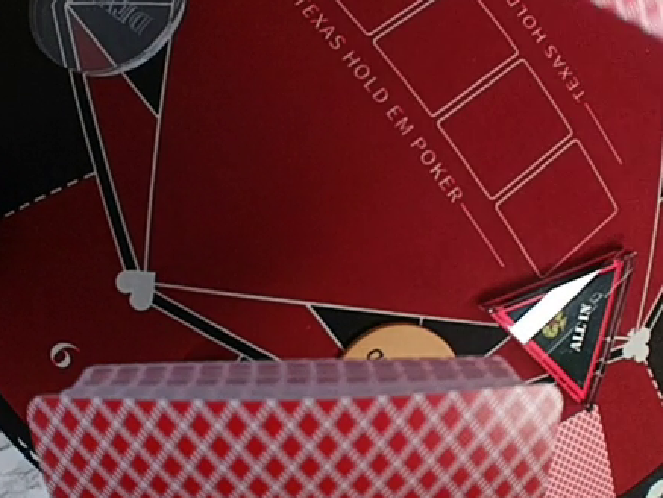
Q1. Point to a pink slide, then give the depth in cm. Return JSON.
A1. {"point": null, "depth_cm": null}

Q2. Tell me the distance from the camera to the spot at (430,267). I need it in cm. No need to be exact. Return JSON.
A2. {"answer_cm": 19}

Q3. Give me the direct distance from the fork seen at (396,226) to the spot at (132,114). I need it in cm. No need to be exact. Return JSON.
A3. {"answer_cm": null}

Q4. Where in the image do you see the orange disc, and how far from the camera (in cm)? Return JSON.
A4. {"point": [401, 343], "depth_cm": 18}

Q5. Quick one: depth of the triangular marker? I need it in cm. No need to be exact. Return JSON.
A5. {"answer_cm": 19}

